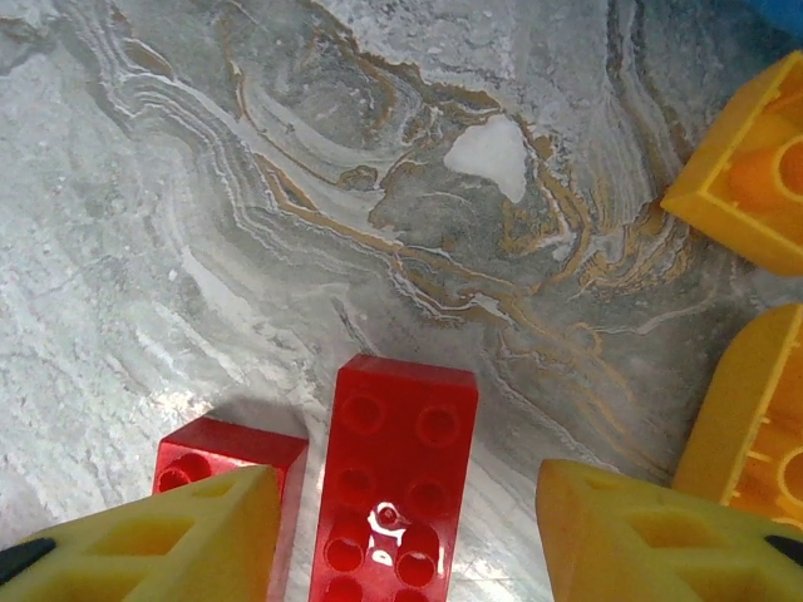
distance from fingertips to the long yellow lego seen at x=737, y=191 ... 3.5 in.
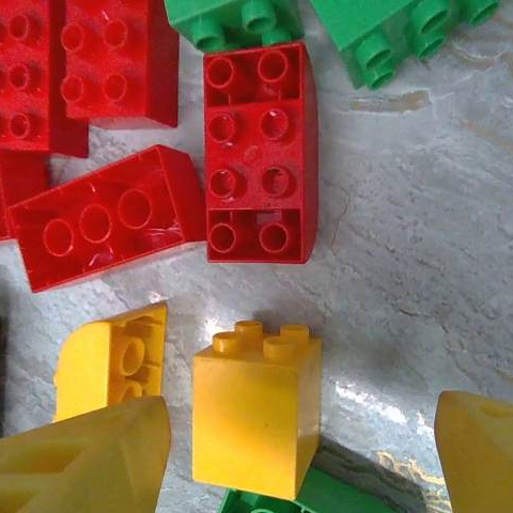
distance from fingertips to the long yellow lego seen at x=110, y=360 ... 2.7 in.
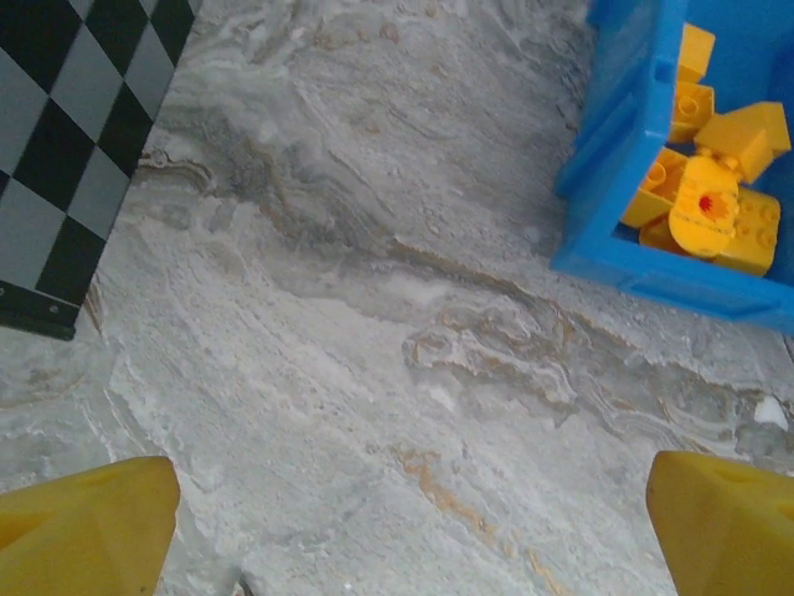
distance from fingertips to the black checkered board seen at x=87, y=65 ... 9.9 in.
